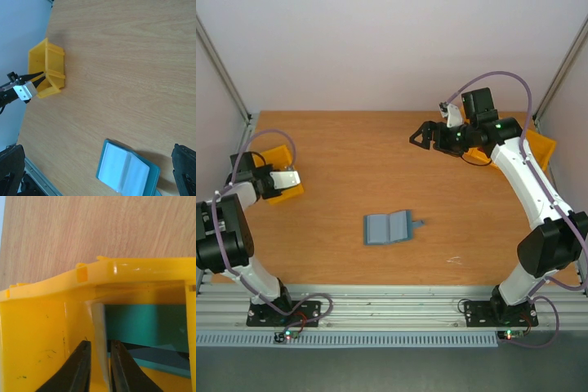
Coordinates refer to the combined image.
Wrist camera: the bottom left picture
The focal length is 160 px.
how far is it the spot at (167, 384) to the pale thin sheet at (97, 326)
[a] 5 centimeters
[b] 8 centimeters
b
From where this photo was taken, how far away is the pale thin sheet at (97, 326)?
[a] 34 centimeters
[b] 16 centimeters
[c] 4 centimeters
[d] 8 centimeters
b
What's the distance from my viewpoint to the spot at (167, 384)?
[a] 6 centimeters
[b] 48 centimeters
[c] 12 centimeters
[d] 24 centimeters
c
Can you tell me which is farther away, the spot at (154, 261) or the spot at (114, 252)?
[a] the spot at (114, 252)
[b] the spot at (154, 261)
a
